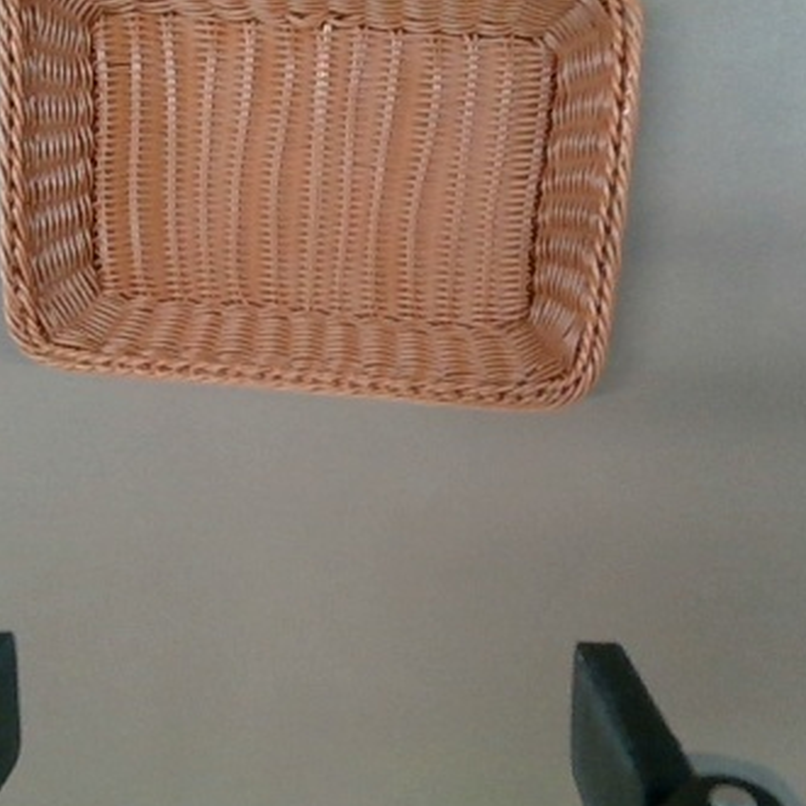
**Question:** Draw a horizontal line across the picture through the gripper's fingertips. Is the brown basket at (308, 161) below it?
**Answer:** No.

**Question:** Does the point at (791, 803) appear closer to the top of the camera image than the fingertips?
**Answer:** No.

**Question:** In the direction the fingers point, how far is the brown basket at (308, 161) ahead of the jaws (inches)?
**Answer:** 16.7 inches.

